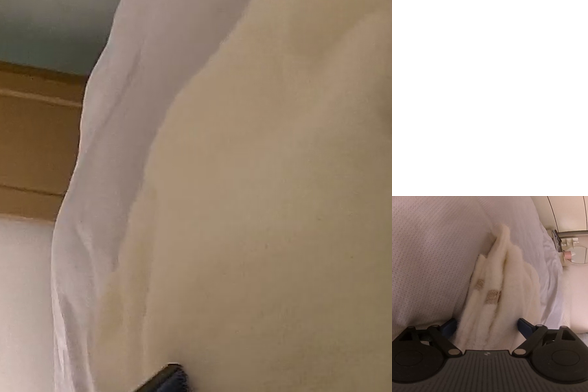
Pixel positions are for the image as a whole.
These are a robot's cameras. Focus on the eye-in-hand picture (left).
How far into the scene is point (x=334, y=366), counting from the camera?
Around 10.8cm.
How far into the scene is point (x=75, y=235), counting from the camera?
Around 55.7cm.
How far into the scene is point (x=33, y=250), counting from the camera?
Around 198.2cm.
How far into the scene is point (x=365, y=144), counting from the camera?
Around 12.3cm.
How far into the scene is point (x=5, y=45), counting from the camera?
Around 309.6cm.
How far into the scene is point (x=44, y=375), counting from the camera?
Around 169.2cm.
